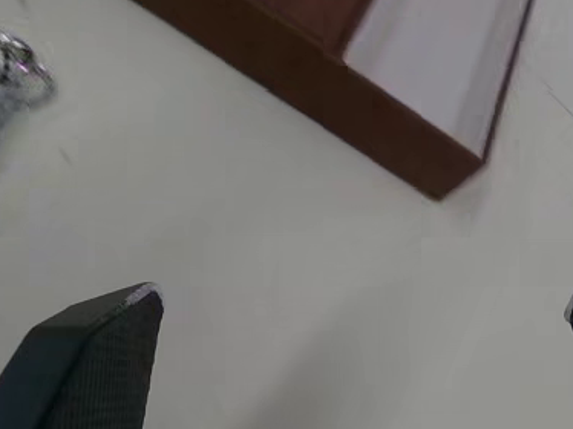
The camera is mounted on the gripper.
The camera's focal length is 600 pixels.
[INFO] closer one (pixel (x=247, y=391), pixel (x=126, y=16)): pixel (x=247, y=391)
[INFO] pixel (x=34, y=339) vs pixel (x=57, y=157) farther: pixel (x=57, y=157)
[INFO] camera-to-pixel (x=317, y=347) distance (cm): 17
[INFO] pixel (x=437, y=212) z distance from camera (cm): 22
[INFO] viewer distance to pixel (x=313, y=106) (cm): 21
